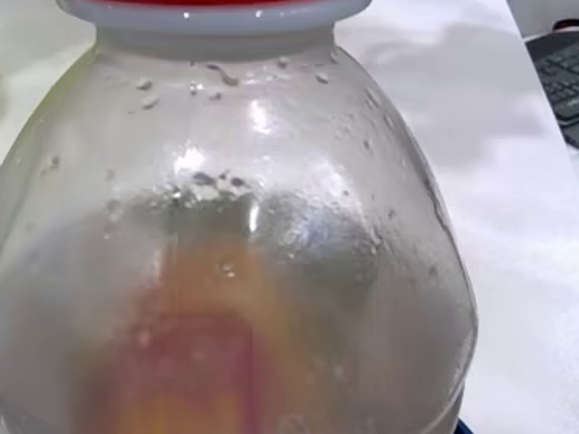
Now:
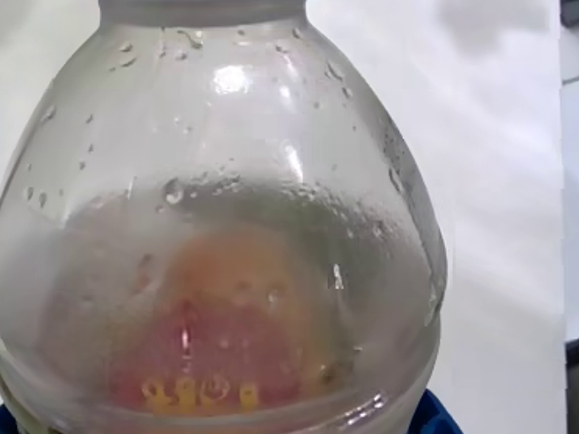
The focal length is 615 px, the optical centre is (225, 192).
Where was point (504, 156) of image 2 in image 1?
[538, 280]
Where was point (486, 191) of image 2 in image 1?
[525, 330]
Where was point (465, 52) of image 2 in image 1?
[452, 171]
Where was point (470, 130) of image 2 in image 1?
[481, 256]
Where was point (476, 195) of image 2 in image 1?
[513, 339]
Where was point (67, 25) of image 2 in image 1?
out of view
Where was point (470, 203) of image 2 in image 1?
[506, 351]
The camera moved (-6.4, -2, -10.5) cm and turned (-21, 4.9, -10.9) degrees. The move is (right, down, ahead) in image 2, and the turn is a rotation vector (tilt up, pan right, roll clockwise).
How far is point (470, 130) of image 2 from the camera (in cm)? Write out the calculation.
Match in image 1: (481, 256)
Lens distortion: small
With the camera's turn undone = (481, 256) rotated by (21, -4.9, 10.9) degrees = (430, 72)
Shift in y = 72 - 130 = -58 px
Pixels from centre = 72 - 192 = -120 px
Depth = (focal length * move down - pixels from centre * move ahead) / shift = (615 * (-2) - (-120) * (-10.5)) / (-58) = (-1230 - 1260) / (-58) = -2490 / (-58) = 42.9 cm
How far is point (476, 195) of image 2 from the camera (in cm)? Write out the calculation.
Match in image 1: (513, 339)
Lens distortion: small
With the camera's turn undone = (513, 339) rotated by (21, -4.9, 10.9) degrees = (433, 154)
Shift in x = 433 - 476 = -43 px
Pixels from centre = 433 - 225 = 208 px
Depth = (focal length * move right - pixels from centre * move ahead) / shift = (615 * (-6.4) - 208 * (-10.5)) / (-43) = (-3936 - (-2184)) / (-43) = -1752 / (-43) = 40.7 cm
